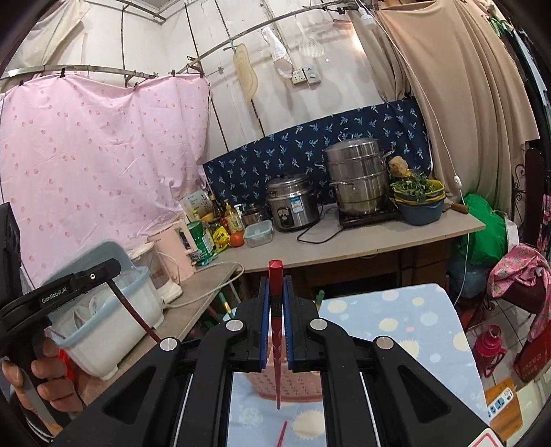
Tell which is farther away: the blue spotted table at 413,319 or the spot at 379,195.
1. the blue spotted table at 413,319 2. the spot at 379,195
2. the spot at 379,195
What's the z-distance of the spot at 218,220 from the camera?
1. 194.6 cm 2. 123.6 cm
2. 123.6 cm
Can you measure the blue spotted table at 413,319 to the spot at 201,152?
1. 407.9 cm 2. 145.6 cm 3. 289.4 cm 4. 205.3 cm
2. 145.6 cm
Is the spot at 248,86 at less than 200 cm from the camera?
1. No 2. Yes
2. Yes
